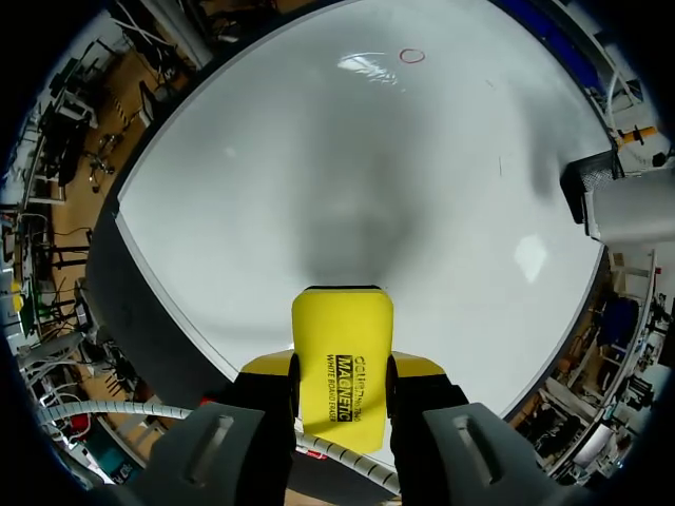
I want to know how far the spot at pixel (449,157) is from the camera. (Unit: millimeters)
172 millimeters
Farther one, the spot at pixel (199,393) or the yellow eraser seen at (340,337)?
the spot at pixel (199,393)
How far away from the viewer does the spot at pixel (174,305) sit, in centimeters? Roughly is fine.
18 centimeters
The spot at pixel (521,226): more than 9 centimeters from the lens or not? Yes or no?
yes
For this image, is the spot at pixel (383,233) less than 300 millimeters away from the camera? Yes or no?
yes
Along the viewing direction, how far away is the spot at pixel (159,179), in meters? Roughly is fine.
0.17 meters
